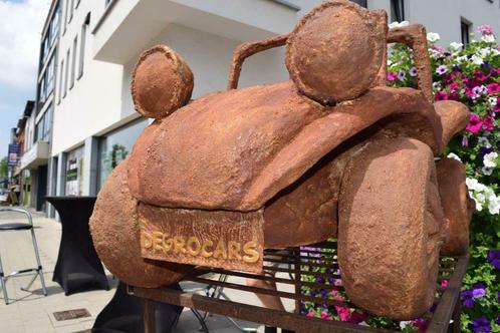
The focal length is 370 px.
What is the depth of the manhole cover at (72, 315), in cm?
335.9
